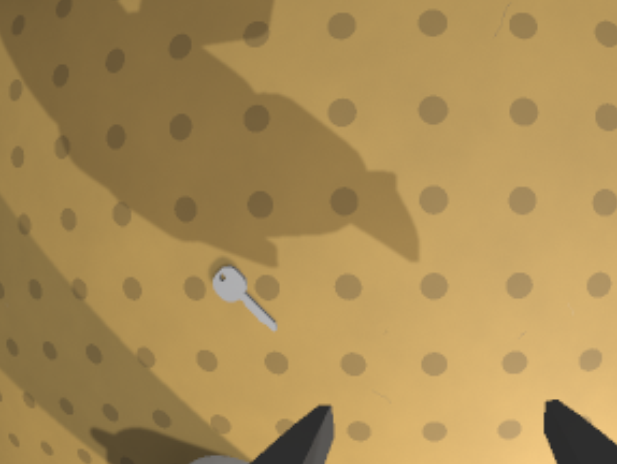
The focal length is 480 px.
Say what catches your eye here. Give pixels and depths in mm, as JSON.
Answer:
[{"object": "key", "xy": [237, 293], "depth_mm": 259}]

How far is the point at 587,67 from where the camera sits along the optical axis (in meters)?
0.198

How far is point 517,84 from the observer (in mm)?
209

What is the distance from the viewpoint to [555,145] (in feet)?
0.684

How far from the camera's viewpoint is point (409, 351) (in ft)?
0.804

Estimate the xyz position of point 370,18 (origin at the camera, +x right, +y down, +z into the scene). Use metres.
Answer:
(0.026, -0.106, 0.220)

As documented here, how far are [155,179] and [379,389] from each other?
6.77 inches

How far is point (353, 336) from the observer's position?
0.251 metres

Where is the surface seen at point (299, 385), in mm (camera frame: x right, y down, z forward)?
(-7, 87, 264)

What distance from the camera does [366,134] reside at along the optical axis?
23.1 centimetres

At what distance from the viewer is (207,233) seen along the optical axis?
0.260 metres

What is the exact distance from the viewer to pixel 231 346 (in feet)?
0.885

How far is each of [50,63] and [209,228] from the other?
0.157 m
